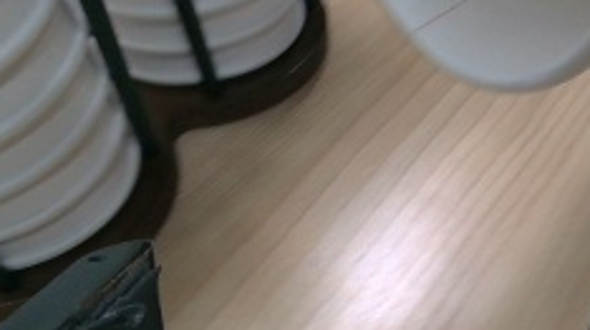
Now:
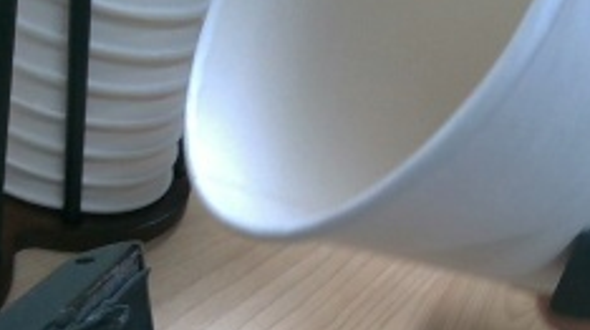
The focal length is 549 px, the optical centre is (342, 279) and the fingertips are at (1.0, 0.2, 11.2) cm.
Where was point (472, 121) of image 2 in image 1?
out of view
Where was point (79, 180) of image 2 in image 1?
[205, 44]
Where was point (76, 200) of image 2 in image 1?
[211, 68]
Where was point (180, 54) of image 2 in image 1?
out of view
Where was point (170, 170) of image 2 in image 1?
[298, 0]
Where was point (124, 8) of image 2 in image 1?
out of view
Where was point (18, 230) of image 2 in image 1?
[167, 115]
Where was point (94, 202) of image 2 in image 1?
[230, 65]
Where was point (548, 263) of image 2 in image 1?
out of view
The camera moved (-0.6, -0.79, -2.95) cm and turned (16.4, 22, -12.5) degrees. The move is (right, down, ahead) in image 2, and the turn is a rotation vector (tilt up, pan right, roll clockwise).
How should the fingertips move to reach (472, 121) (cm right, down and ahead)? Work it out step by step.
In image 1: out of view, so can't triangulate
Estimated depth ~ 7.5 cm
Right of the camera = (x - centre x) * depth / focal length = (472 - 342) * 7.5 / 549 = 1.8 cm
Down from the camera = (y - centre y) * depth / focal length = (121 - 279) * 7.5 / 549 = -2.2 cm
Offset = (right, down, depth) - fingertips = (1.8, -2.2, 7.5) - (1.0, 0.2, 11.2) = (0.8, -2.4, -3.7) cm
Between the fingers? no
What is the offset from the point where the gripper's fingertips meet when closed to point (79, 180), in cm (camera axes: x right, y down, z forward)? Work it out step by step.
In image 1: (205, 44)
Lens distortion: small
With the camera's turn undone = (205, 44) rotated by (-16.4, -22, 12.5) degrees = (16, 142)
Shift in x = 16 - 79 = -63 px
Pixels from centre = 16 - 342 = -326 px
Depth = (focal length * move right - pixels from centre * move ahead) / shift = (549 * (-0.6) - (-326) * (-2.95)) / (-63) = (-329.4 - 961.7) / (-63) = -1291.1 / (-63) = 20.5 cm
Right of the camera = (x - centre x) * depth / focal length = (79 - 342) * 20.5 / 549 = -9.8 cm
Down from the camera = (y - centre y) * depth / focal length = (180 - 279) * 20.5 / 549 = -3.7 cm
Offset = (right, down, depth) - fingertips = (-9.8, -3.7, 20.5) - (1.0, 0.2, 11.2) = (-10.8, -3.9, 9.3) cm
Between the fingers? no
